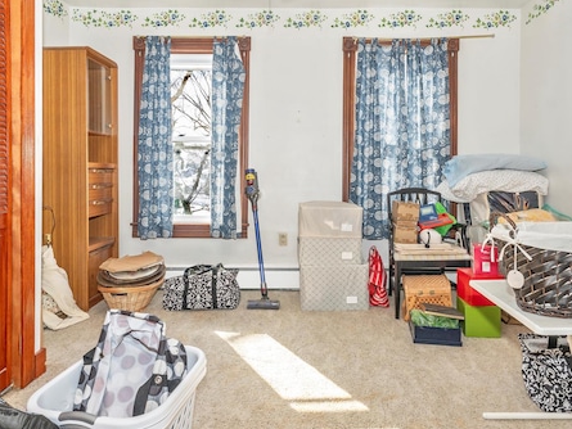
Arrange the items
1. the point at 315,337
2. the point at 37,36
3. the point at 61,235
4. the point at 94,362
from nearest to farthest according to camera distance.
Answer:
the point at 94,362
the point at 37,36
the point at 315,337
the point at 61,235

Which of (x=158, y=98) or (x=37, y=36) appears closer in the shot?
(x=37, y=36)

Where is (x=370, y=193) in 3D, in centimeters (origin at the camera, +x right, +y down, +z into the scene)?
(76, -19, 397)

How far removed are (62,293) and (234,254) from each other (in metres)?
1.44

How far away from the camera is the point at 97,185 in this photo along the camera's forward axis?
3.68 m

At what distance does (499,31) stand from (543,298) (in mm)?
3466

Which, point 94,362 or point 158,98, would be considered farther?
point 158,98

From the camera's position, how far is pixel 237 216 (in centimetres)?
413

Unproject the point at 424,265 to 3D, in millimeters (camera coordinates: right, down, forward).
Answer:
(1014, 368, 3245)

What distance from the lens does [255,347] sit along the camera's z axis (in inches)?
111

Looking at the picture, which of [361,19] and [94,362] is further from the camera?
[361,19]

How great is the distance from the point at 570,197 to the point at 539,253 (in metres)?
2.41

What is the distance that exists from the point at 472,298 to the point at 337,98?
6.93 feet

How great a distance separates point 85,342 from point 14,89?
63.9 inches

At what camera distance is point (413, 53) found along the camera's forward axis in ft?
12.8

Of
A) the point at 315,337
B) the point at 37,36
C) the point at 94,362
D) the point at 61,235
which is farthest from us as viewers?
the point at 61,235

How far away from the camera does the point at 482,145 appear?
4.05 meters

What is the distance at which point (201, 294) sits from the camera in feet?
11.7

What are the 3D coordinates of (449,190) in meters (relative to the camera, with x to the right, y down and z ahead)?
(1.36, -0.20, 3.68)

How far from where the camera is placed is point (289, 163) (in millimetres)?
4104

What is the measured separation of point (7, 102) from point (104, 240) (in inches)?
75.1

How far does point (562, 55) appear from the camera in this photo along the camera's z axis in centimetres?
333

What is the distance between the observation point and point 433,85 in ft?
12.9
